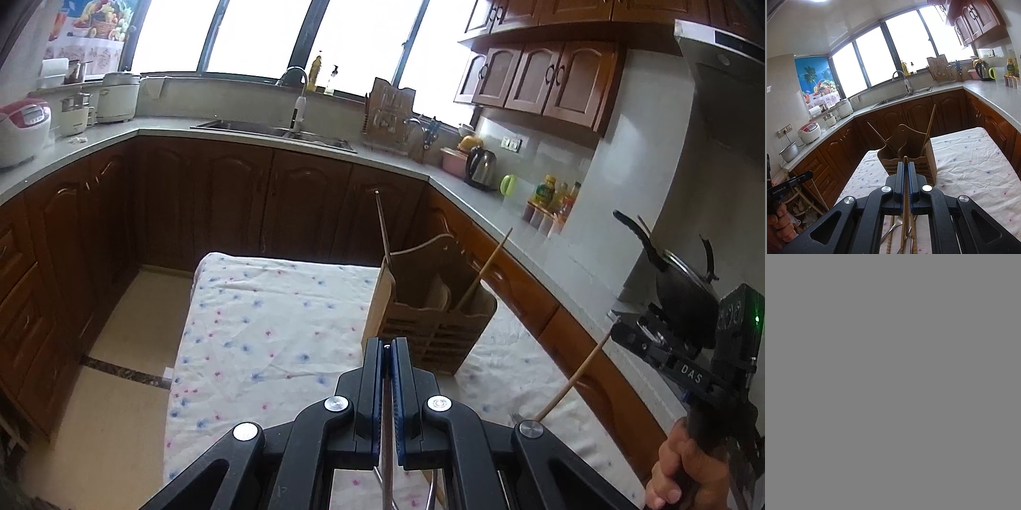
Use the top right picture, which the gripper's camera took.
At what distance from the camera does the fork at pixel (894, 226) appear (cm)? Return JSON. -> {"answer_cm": 23.1}
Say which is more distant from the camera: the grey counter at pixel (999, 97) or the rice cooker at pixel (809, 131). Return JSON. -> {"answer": "rice cooker"}
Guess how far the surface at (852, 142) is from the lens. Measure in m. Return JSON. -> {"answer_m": 1.518}
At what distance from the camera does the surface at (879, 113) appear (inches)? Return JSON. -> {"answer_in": 57.9}
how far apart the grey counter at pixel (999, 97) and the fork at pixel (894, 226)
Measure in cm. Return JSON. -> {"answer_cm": 75.9}
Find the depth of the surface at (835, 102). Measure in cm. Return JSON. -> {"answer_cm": 217.8}
